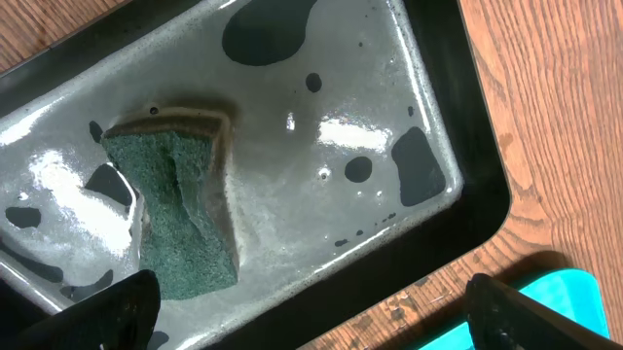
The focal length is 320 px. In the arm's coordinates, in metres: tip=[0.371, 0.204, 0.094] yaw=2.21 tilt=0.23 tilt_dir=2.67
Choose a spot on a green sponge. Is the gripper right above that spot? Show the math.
Green sponge: at (180, 214)
Going straight down, the gripper lands at: (277, 178)
Gap right in the image ≈ -0.047 m
Gap up in the image ≈ -0.003 m
Image right, in the arm's axes = (cos(yaw), sin(yaw)) = (cos(2.21), sin(2.21)) = (-0.597, 0.803)
Image up, in the arm's axes = (-sin(yaw), cos(yaw)) = (-0.803, -0.597)
Move = gap right × image right + gap up × image up = -0.047 × (-0.597, 0.803) + (-0.003) × (-0.803, -0.597) = (0.030, -0.036) m
New position = tip + move = (0.371, 0.204) + (0.030, -0.036) = (0.401, 0.168) m
Length of the move = √(0.030² + (-0.036)²) = 0.047 m
Lined up (within 0.02 m)? 0.047 ≥ 0.02, so no
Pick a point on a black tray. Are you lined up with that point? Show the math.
Black tray: at (467, 107)
Going straight down, the gripper lands at: (277, 178)
Gap right in the image ≈ 0.097 m
Gap up in the image ≈ 0.042 m
Image right, in the arm's axes = (cos(yaw), sin(yaw)) = (cos(2.21), sin(2.21)) = (-0.597, 0.803)
Image up, in the arm's axes = (-sin(yaw), cos(yaw)) = (-0.803, -0.597)
Move = gap right × image right + gap up × image up = 0.097 × (-0.597, 0.803) + 0.042 × (-0.803, -0.597) = (-0.092, 0.053) m
New position = tip + move = (0.371, 0.204) + (-0.092, 0.053) = (0.279, 0.257) m
Length of the move = √((-0.092)² + 0.053²) = 0.106 m
Lined up (within 0.02 m)? 0.106 ≥ 0.02, so no
